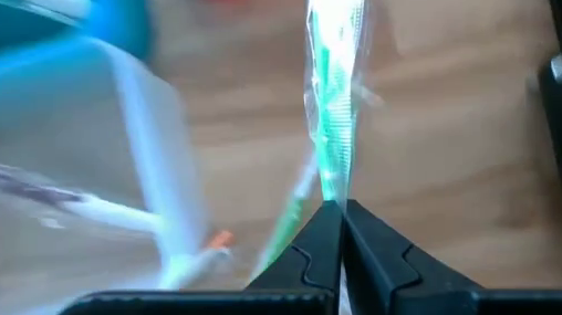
* **distance camera to the point at column 298, row 127:** 8.5 inches
* **camera-to-point at column 187, row 287 distance:** 8.9 inches
* **the point at column 176, row 122 depth:** 9.1 inches
* **camera proximity the point at column 127, row 227 vs the point at column 1, row 268:** the point at column 127, row 227
* **depth margin the point at column 489, row 222 over the point at column 337, row 30:** 3.6 inches
